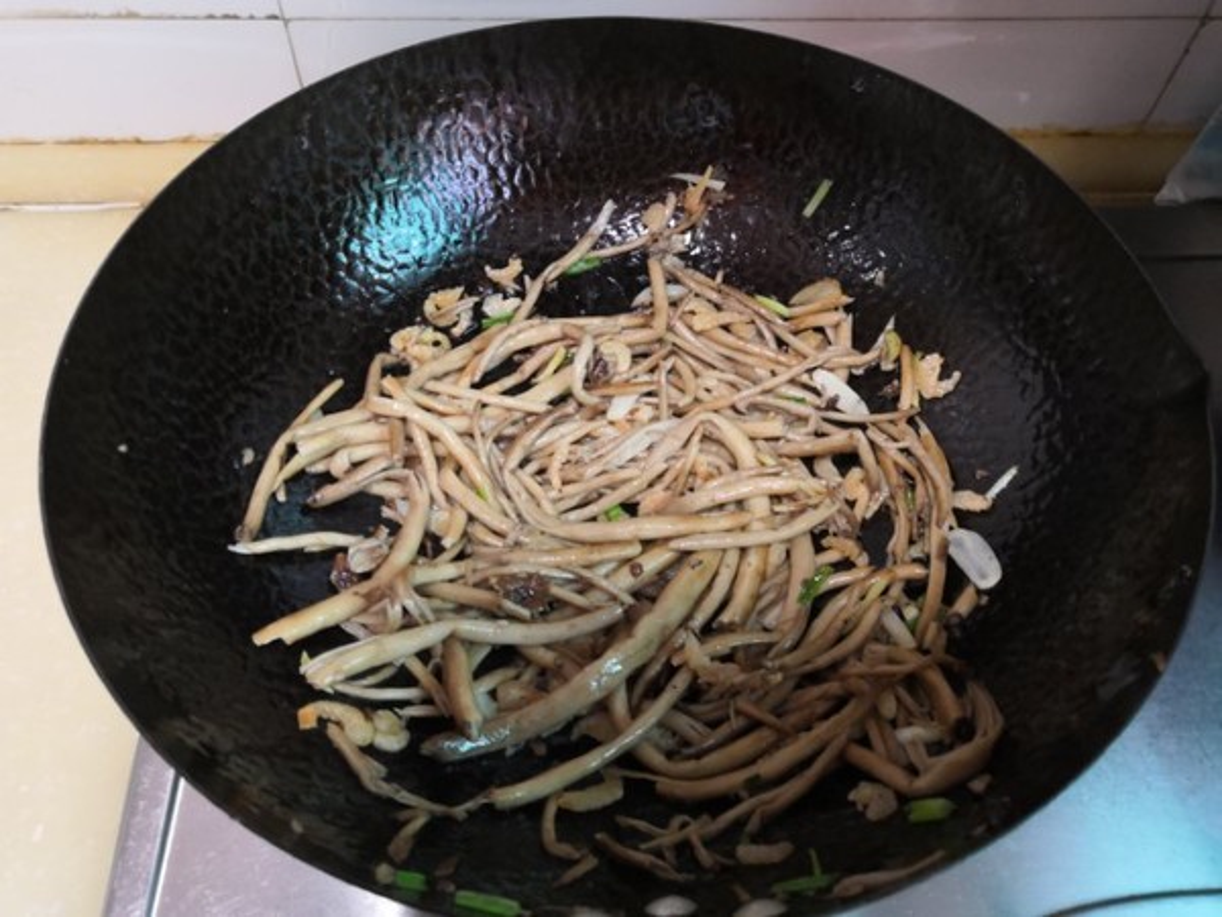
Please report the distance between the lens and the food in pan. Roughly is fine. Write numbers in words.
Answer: forty-six centimetres
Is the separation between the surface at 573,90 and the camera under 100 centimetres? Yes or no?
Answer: yes
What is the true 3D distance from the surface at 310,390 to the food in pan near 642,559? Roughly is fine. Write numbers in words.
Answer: eleven centimetres
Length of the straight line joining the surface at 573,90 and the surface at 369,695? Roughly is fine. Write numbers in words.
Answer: nineteen centimetres
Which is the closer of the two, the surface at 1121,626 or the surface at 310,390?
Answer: the surface at 1121,626
